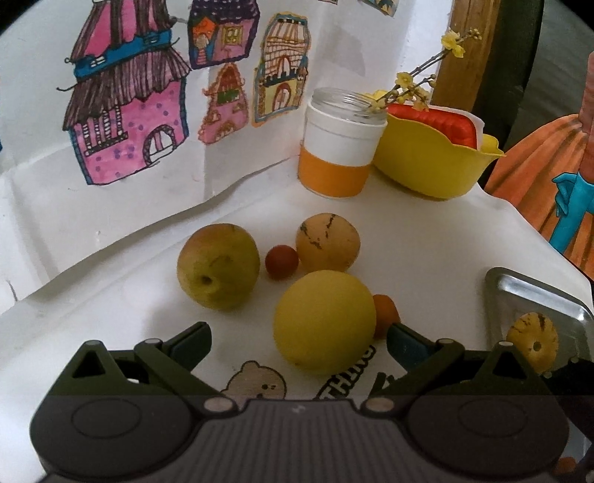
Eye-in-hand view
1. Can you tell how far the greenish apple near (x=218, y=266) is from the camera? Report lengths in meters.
0.145 meters
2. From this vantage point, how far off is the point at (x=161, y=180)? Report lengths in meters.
0.161 meters
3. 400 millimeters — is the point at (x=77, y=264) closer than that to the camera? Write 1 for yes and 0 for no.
1
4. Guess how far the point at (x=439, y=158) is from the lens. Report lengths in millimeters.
263 millimeters
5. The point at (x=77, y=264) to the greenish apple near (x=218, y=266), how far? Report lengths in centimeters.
10.8 centimeters
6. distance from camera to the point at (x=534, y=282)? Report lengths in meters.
0.223 meters
